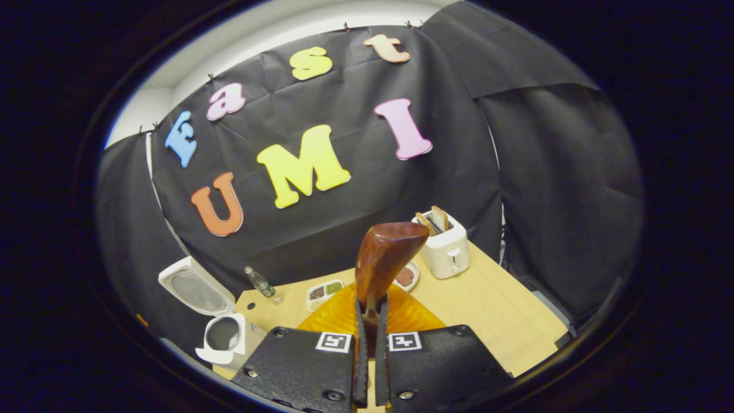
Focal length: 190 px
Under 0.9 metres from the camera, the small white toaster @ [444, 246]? Yep.
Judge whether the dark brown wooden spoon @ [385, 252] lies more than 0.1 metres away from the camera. Nope.
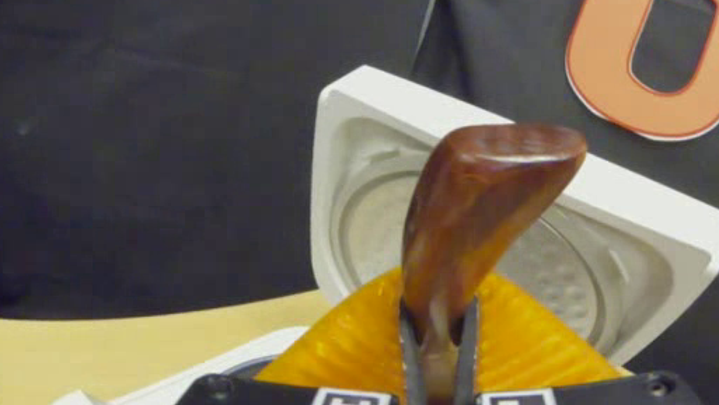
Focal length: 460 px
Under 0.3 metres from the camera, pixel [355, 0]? Nope.
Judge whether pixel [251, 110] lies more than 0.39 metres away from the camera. Yep.
